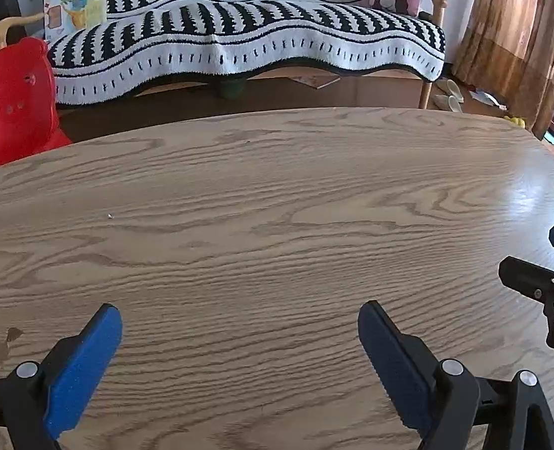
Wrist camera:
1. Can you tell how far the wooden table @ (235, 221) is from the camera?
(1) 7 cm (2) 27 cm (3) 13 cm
(2) 27 cm
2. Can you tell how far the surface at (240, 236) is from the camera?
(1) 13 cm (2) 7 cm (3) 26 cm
(3) 26 cm
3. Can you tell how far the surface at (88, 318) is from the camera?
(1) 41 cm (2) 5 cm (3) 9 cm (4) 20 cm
(4) 20 cm
